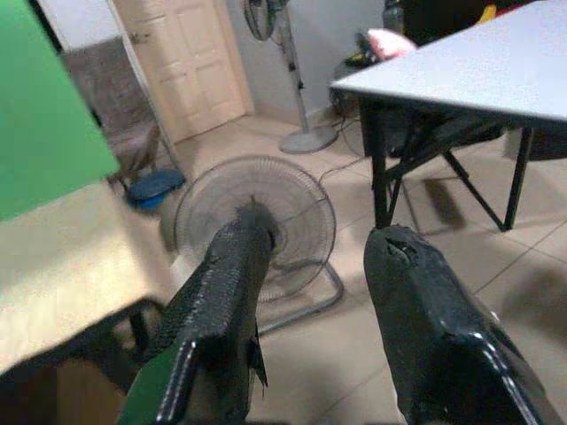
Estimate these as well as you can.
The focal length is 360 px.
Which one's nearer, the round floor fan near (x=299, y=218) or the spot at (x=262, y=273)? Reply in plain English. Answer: I'd say the spot at (x=262, y=273).
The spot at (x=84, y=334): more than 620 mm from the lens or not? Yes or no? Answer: No.
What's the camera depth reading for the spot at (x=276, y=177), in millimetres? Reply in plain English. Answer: Depth: 958 mm.
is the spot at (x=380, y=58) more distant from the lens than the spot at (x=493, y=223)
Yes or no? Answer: No.
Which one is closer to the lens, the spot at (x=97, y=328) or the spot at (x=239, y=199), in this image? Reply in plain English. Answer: The spot at (x=97, y=328) is in front.
